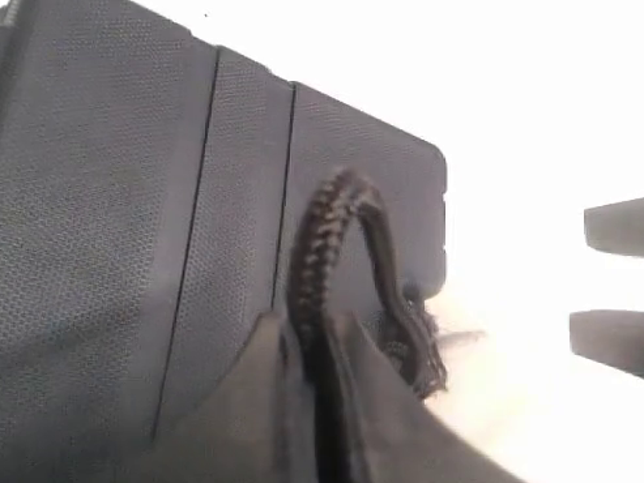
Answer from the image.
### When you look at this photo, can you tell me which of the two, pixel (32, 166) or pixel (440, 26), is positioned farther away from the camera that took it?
Pixel (440, 26).

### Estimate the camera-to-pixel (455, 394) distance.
37.8 cm.

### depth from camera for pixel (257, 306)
23.9 cm.

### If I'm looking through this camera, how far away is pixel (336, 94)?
39.2 cm.

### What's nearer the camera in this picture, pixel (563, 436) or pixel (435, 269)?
Pixel (435, 269).

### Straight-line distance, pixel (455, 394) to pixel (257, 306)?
18.3 cm.

